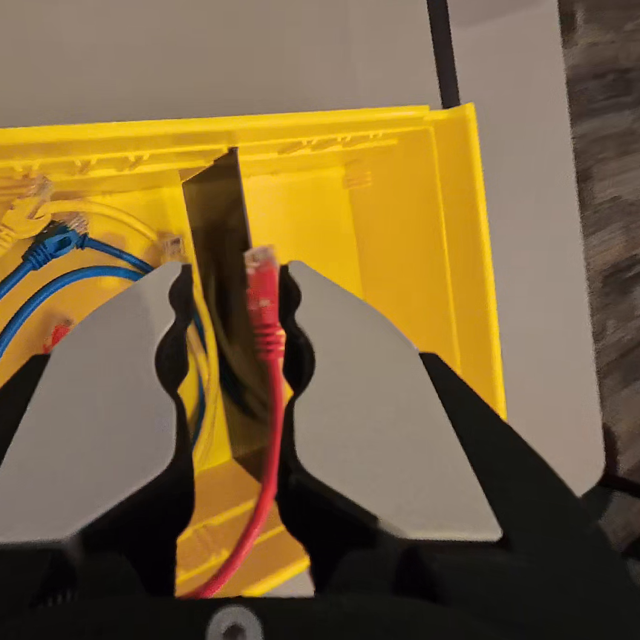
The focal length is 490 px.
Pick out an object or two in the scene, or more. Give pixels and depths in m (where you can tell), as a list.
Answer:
- dark divider [218, 219]: 0.255 m
- red ethernet plug [262, 300]: 0.215 m
- red cord [265, 499]
- yellow bin [404, 283]: 0.350 m

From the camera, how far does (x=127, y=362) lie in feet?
0.290

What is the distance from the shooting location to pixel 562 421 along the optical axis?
56.4 cm

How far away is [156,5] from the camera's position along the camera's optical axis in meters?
0.270

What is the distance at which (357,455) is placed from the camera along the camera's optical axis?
7.8 cm

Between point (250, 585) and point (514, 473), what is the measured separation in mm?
191

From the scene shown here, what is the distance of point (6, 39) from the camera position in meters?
0.225

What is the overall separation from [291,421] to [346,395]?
0.012 metres

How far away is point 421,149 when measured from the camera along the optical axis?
12.29 inches

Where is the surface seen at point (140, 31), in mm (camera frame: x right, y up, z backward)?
(-108, 171, -266)

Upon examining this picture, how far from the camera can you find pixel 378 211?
0.350 metres

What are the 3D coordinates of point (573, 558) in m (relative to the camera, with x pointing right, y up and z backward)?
(0.030, -0.029, -0.069)

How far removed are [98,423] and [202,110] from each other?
26.8cm

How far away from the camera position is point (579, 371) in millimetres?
575
